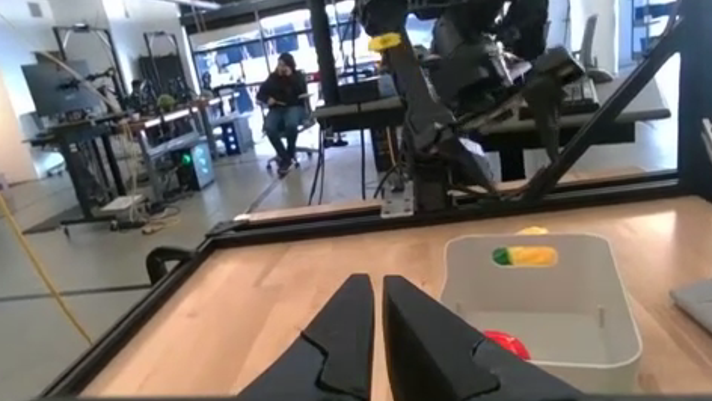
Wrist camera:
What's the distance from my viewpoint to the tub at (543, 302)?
~46.3 centimetres
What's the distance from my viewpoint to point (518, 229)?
~67.1 centimetres
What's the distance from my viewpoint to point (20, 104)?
~482.3 centimetres
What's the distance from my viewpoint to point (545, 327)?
~44.0 centimetres
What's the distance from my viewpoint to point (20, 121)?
~482.1 centimetres
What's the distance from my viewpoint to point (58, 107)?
~383.5 centimetres
